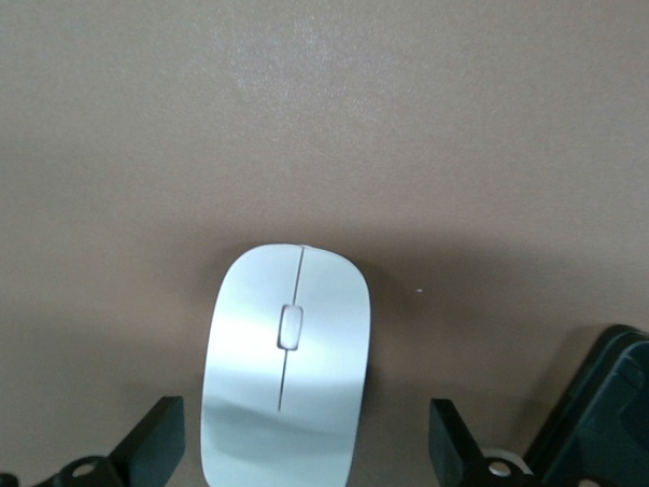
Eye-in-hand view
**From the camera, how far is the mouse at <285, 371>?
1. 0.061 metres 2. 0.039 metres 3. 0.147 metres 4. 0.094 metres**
3

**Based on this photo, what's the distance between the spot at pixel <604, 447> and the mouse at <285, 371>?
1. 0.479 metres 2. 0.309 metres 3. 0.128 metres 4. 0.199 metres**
3

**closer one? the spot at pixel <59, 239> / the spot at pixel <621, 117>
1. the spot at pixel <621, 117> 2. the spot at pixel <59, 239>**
1

